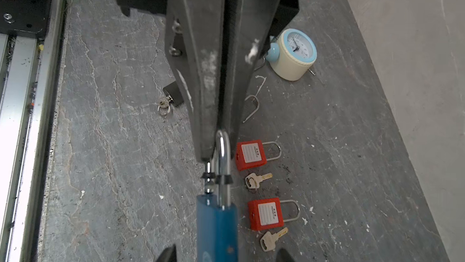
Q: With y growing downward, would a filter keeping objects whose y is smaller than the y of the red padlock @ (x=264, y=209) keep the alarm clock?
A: Yes
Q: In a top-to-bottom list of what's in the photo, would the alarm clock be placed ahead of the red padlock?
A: Yes
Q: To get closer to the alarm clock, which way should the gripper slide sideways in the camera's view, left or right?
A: Right
